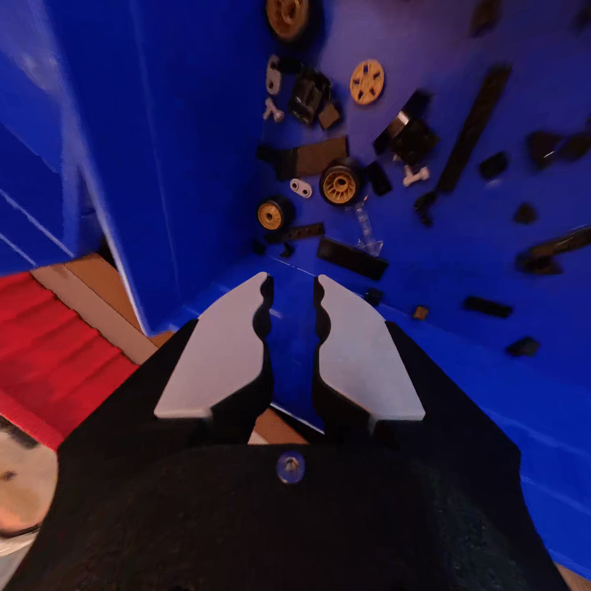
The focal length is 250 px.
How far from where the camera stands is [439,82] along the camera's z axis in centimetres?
11.1

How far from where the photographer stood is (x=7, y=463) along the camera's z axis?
63.2cm

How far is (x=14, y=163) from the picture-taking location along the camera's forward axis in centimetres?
23.8

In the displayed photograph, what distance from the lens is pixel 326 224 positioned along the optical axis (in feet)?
0.553

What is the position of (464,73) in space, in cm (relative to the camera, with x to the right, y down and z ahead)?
(7.2, -9.5, 10.6)

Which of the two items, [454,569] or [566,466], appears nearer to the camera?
[454,569]

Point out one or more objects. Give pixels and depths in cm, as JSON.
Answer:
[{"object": "blue bin", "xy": [191, 160], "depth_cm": 11.9}]

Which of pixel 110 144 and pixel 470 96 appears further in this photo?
pixel 470 96

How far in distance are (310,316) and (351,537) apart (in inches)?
5.27

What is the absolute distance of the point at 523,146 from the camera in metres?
0.110

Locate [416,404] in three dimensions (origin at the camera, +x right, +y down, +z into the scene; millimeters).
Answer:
(32, 29, 65)

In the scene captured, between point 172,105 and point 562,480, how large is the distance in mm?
250

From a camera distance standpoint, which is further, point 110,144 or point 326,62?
point 326,62

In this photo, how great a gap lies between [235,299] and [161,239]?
5.6 cm

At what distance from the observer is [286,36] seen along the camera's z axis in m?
0.112

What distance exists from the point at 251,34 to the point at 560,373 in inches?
10.23

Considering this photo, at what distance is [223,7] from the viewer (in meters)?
0.099

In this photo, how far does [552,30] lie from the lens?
91 mm
